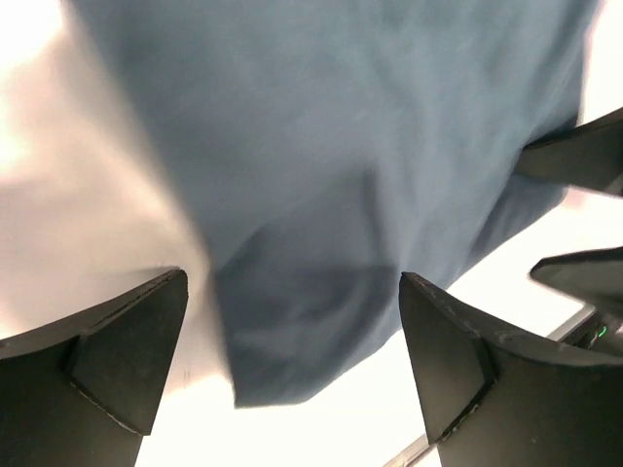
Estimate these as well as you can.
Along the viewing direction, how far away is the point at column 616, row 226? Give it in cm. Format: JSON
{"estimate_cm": 37.4}
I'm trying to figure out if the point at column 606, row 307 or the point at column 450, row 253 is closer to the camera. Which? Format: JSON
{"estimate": "point at column 606, row 307"}
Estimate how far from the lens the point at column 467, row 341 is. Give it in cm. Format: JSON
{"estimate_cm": 8.4}
